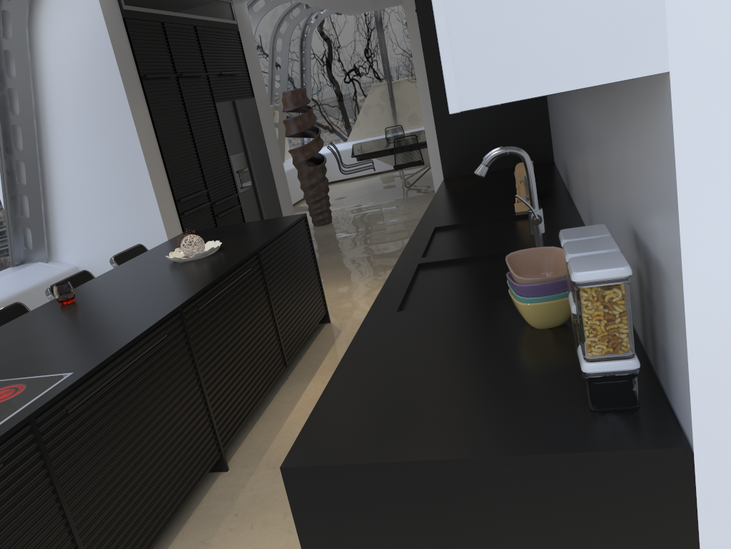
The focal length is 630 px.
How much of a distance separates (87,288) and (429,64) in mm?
2787

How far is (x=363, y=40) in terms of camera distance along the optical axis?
39.9 ft

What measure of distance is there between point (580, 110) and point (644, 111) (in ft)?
3.97

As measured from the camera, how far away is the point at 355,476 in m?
1.33

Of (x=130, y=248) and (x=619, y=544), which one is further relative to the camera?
(x=130, y=248)

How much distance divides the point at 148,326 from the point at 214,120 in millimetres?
4289

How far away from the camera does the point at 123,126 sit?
5.18 m

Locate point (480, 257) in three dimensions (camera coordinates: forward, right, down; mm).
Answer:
(2636, 477, -70)

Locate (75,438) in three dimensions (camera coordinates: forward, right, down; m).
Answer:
(2.12, -0.97, 0.55)

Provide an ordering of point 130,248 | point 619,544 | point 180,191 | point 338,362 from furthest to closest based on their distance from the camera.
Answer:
point 180,191 > point 130,248 > point 338,362 > point 619,544

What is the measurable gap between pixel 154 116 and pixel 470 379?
4660 mm

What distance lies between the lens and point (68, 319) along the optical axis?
296 cm

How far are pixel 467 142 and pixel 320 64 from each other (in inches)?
331

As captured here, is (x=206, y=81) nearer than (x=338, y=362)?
No

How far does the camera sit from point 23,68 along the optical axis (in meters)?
5.13

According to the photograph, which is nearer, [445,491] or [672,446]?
[672,446]

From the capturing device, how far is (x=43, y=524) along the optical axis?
1.95 meters

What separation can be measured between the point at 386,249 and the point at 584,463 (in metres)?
5.48

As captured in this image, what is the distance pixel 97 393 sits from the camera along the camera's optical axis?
2244 mm

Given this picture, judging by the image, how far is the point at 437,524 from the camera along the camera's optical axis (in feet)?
4.34

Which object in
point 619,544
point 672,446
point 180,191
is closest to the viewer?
point 672,446

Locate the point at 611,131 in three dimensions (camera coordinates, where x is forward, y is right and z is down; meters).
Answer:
(1.66, 0.64, -0.37)

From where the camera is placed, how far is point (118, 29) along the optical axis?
201 inches
